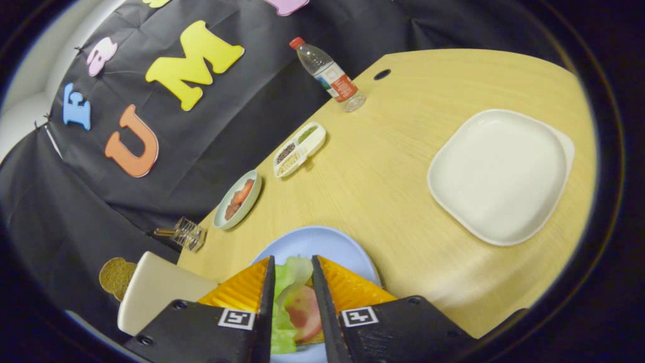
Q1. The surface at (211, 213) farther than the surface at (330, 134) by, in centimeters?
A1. 26.0

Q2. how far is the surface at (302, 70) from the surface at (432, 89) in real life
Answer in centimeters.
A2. 53.8

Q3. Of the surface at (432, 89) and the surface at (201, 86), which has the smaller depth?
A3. surface at (432, 89)

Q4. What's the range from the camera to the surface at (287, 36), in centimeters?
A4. 56.6

